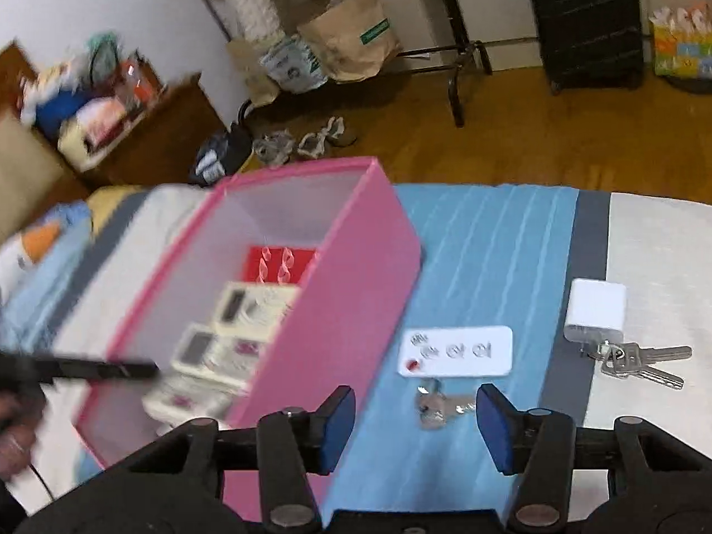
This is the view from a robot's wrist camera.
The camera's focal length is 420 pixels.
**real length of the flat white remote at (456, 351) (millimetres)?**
about 83 millimetres

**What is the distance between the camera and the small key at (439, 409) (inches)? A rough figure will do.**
about 11 inches

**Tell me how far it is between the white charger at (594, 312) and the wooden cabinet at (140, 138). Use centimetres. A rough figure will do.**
about 115 centimetres

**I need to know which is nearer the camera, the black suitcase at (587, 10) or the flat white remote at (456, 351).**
the flat white remote

